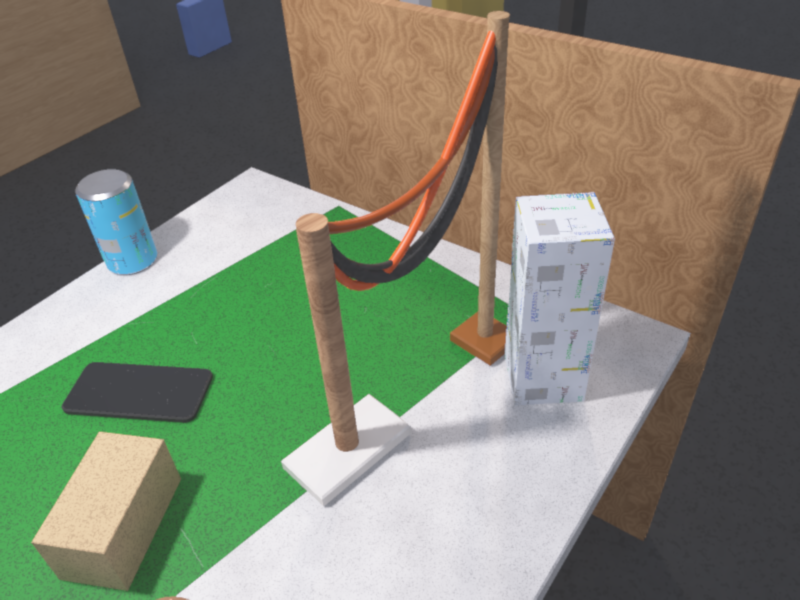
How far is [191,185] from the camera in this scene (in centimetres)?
225.9

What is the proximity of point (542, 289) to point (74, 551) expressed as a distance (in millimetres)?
439

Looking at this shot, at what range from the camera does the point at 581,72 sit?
32.63 inches

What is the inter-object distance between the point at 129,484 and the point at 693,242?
68.7 cm

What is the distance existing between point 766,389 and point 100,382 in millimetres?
1348

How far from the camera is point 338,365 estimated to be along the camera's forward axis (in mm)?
593

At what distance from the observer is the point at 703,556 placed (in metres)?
1.246

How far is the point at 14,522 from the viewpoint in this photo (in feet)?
2.126

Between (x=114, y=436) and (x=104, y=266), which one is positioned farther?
(x=104, y=266)

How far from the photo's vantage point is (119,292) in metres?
0.889

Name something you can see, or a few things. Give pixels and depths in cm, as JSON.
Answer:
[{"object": "box", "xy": [555, 295], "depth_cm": 62.3}, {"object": "phone", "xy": [138, 392], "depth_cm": 74.9}]

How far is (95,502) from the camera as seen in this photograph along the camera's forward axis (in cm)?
58.7

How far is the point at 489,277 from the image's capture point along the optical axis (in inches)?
28.28

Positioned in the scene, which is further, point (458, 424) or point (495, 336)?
point (495, 336)

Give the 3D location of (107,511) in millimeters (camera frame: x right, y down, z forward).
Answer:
(-240, 173, 580)

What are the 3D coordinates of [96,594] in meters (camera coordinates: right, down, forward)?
(-0.254, 0.247, 0.592)

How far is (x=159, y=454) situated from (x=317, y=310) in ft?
0.694

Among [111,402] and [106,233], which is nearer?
[111,402]
